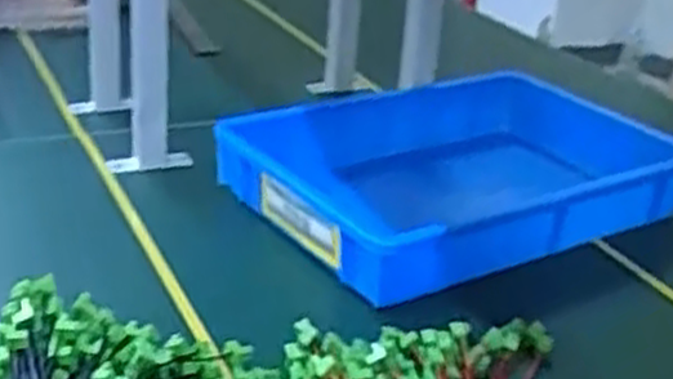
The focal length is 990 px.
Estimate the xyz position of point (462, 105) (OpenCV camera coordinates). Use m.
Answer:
(0.155, -0.104, 1.218)

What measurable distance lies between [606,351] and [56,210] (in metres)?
0.610

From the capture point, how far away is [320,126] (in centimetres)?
109.2

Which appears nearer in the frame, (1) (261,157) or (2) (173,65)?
(1) (261,157)

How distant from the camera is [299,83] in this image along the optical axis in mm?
1423

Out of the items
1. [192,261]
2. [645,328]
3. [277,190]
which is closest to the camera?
[645,328]

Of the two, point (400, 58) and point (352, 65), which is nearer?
point (400, 58)

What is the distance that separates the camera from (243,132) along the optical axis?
1.023 m

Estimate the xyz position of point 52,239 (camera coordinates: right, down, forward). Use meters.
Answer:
(-0.318, 0.055, 1.096)

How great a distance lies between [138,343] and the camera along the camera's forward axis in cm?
73.1

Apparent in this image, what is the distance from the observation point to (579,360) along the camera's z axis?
2.617ft

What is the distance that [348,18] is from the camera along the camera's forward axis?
1.476m

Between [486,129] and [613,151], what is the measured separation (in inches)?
9.29

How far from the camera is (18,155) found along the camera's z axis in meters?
1.075

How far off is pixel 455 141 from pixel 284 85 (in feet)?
1.225

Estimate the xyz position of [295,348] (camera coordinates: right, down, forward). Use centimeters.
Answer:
(-3.2, 12.4, 77.2)

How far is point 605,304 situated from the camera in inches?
33.34

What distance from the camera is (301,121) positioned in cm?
107.6

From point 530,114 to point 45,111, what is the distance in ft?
1.940

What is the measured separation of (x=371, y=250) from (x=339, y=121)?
1.084 feet

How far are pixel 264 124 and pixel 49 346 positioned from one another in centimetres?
38.8

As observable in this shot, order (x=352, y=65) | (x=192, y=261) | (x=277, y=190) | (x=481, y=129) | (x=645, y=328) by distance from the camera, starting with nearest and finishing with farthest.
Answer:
(x=645, y=328) → (x=277, y=190) → (x=192, y=261) → (x=481, y=129) → (x=352, y=65)

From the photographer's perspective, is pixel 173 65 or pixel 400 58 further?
pixel 173 65
